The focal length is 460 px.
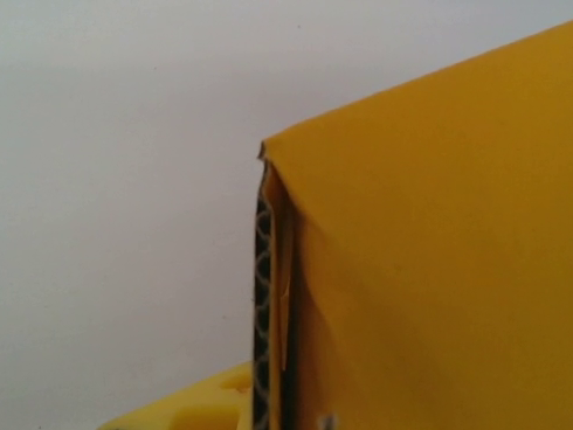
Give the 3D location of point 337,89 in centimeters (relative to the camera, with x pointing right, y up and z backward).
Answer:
(3.6, 8.8, -32.1)

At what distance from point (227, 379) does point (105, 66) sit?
0.889 feet

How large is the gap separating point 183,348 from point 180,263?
1.73 inches

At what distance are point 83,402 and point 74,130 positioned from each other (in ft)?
0.503

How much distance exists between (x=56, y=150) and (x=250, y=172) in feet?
0.366

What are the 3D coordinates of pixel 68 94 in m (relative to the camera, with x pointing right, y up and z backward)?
(-0.135, 0.075, -0.280)

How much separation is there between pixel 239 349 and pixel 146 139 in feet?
0.446

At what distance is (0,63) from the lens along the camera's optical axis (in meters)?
0.283

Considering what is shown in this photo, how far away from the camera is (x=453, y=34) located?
1.228ft

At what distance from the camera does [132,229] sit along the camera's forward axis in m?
0.243

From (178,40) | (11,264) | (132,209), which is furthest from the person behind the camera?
(178,40)

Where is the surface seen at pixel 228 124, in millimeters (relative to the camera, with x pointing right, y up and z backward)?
(-37, 57, -289)

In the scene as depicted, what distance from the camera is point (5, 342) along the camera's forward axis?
0.205 meters

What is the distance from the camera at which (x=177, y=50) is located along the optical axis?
0.314 meters

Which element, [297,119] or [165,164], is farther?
[297,119]

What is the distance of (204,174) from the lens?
0.267m

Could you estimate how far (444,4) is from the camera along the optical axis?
39.4cm

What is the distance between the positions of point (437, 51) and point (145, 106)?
229mm

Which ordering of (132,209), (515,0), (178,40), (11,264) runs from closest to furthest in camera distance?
(11,264)
(132,209)
(178,40)
(515,0)

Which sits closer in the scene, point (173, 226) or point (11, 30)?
point (173, 226)

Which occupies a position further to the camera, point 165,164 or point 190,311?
point 165,164

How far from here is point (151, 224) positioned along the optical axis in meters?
0.246

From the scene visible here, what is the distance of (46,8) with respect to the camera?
1.030 feet
